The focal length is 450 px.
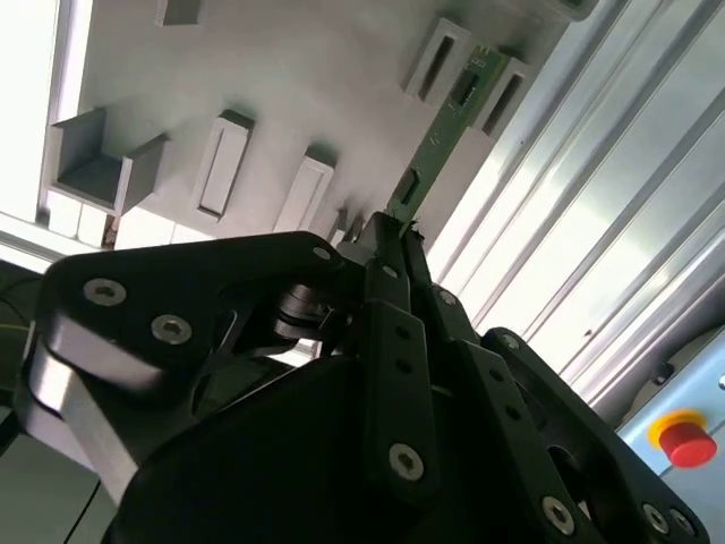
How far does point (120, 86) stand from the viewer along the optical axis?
0.741 feet

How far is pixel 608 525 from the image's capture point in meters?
0.082

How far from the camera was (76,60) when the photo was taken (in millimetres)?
228

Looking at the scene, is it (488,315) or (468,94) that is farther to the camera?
(488,315)

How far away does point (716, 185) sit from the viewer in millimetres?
256

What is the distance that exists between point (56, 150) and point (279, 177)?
0.105 m

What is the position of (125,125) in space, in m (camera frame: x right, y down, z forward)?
(-0.125, -0.077, 0.236)

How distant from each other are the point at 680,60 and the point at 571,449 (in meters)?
0.225

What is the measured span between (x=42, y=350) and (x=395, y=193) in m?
0.122

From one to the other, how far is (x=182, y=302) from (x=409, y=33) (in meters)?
0.187

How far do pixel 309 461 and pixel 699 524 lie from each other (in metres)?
0.075

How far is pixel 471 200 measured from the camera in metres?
0.263

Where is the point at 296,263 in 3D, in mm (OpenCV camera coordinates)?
(-15, -1, 104)

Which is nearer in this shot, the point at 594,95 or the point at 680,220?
the point at 594,95

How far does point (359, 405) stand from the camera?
0.073 meters

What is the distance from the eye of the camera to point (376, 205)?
255 mm

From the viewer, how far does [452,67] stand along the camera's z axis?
8.34 inches

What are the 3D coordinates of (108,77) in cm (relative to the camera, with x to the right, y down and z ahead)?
(-12.7, -9.7, 22.4)

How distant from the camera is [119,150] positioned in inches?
9.57

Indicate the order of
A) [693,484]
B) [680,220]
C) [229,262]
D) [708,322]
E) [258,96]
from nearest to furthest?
[229,262], [258,96], [680,220], [708,322], [693,484]

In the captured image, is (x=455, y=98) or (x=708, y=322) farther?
(x=708, y=322)

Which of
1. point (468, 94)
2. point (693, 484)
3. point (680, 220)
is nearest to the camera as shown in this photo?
point (468, 94)

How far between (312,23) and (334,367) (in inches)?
7.30
